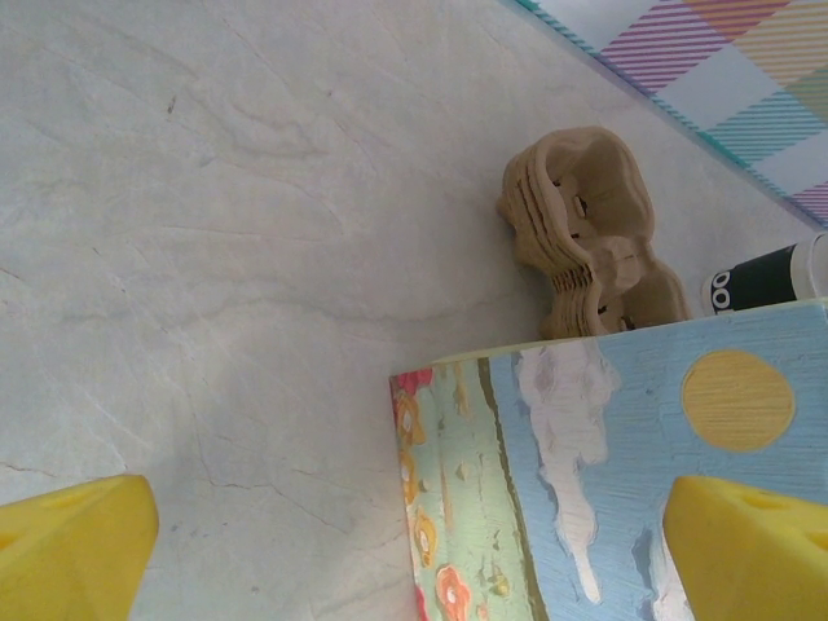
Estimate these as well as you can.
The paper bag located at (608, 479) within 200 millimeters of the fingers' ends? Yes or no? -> yes
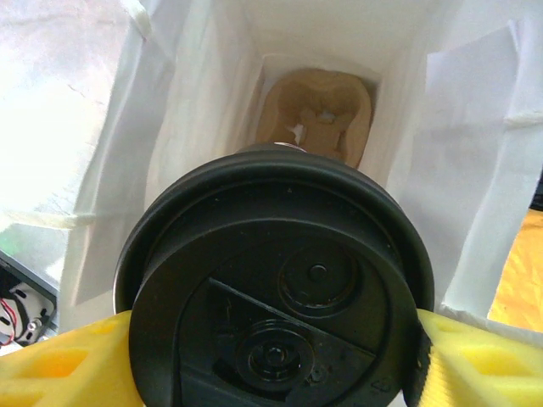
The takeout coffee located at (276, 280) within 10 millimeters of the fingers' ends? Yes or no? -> no
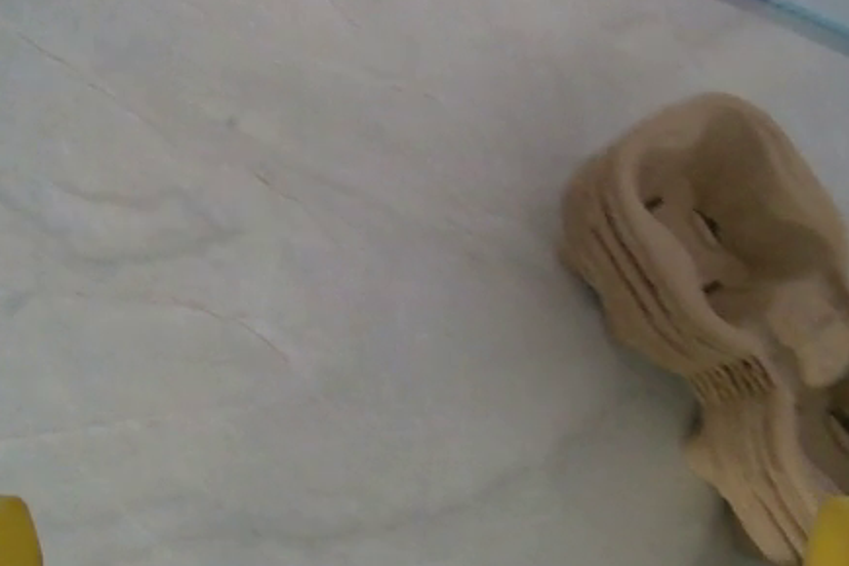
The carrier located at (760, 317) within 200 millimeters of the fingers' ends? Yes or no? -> no
